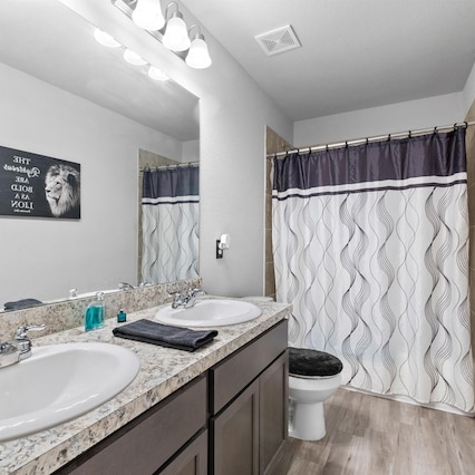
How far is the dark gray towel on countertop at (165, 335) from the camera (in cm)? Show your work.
Edges: (114, 328), (210, 342)
Actual span ≈ 32.1 cm
Apparent span = sqrt((210 - 114)^2 + (342 - 328)^2) = 97 px
Focal length ≈ 320 px
Distance = focal length * actual span / apparent span = 320 * 32.1 / 97 = 105.9 cm
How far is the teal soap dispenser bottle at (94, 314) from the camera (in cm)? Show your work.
Edges: (96, 293), (96, 329)
Actual span ≈ 13.5 cm
Apparent span = 329 - 293 = 36 px
Distance = focal length * actual span / apparent span = 320 * 13.5 / 36 = 120.0 cm
